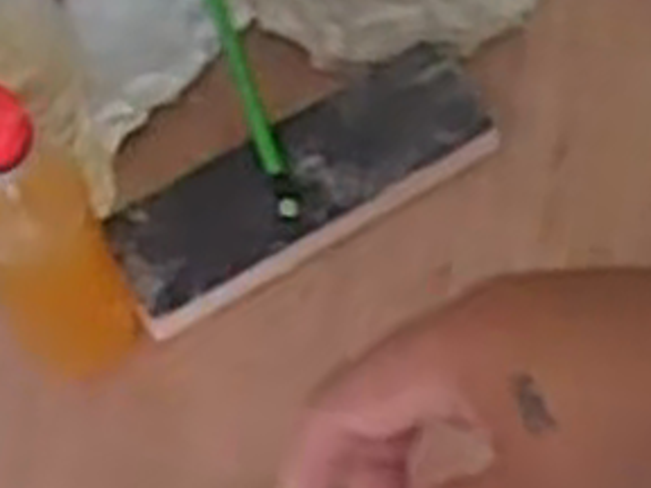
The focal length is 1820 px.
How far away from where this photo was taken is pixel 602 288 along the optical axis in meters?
0.485

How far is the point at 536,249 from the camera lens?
0.821 m

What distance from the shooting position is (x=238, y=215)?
80.5 cm

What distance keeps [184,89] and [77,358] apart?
13.8 cm

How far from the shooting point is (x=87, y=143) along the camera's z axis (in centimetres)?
82.6

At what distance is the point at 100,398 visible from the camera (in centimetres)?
79.3

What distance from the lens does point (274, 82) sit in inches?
33.28

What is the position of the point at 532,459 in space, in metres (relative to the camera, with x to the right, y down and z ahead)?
(0.053, 0.055, 0.458)

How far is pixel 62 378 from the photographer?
793mm

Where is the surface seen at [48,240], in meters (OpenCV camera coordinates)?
(-0.102, -0.001, 0.681)

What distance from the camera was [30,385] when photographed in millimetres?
795

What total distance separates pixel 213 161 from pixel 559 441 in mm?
389

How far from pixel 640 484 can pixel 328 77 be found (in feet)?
1.376

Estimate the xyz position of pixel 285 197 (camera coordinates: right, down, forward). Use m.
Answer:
(-0.017, -0.020, 0.804)

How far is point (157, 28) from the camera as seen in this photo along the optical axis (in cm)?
85.7

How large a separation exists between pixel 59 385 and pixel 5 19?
17.3 centimetres
